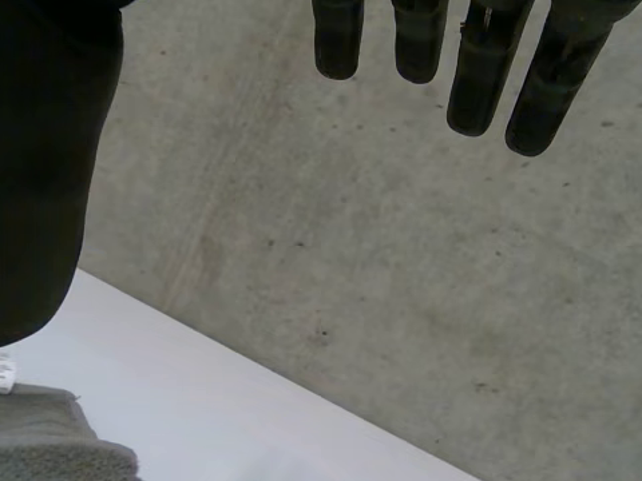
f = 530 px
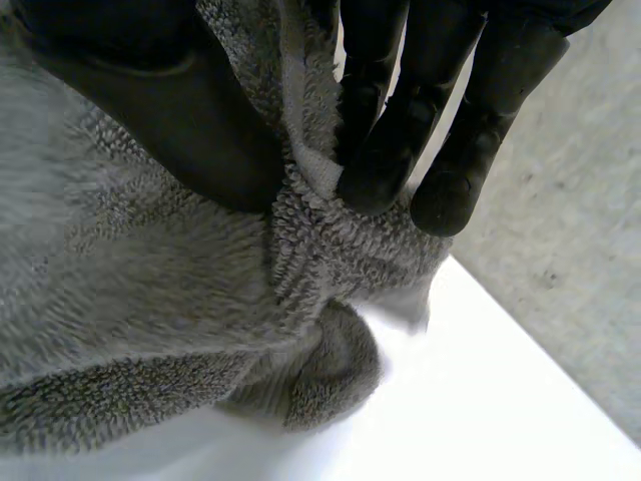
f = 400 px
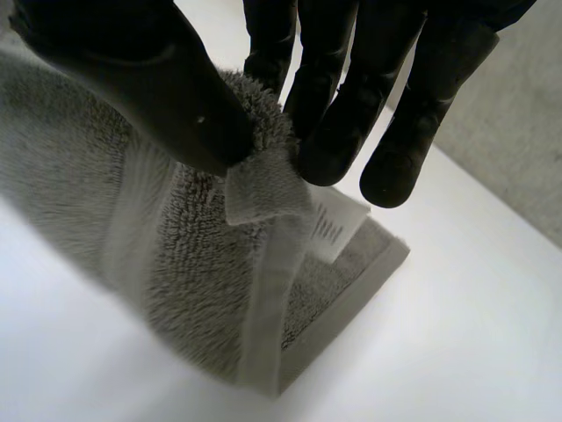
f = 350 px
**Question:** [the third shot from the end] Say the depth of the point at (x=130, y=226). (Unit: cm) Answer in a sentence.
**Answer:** It's roughly 72.0 cm from the lens.

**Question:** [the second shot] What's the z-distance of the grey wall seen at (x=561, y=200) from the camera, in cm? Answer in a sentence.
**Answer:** It's 50.4 cm away.

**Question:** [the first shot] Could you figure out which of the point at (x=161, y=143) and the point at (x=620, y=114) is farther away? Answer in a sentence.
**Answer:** The point at (x=161, y=143) is the more distant one.

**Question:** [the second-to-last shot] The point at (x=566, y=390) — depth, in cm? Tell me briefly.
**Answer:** 47.1 cm from the camera.

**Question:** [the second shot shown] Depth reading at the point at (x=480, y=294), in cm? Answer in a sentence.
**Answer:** Its depth is about 54.8 cm.

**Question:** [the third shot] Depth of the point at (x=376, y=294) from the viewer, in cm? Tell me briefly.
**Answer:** 34.8 cm.

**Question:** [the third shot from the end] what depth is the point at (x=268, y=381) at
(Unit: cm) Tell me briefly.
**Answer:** Roughly 65.5 cm.

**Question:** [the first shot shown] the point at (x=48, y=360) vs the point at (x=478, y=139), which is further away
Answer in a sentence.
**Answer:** That would be the point at (x=478, y=139).

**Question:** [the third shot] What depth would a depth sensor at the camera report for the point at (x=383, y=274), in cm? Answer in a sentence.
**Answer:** It's about 36.9 cm away.

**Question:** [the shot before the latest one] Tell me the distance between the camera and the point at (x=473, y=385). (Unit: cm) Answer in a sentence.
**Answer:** The camera is 38.9 cm from the point at (x=473, y=385).

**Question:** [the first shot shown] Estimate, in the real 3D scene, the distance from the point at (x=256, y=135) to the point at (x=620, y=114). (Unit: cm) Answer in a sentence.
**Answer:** It comes to 42.6 cm.

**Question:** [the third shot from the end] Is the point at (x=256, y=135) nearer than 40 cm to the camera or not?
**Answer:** no

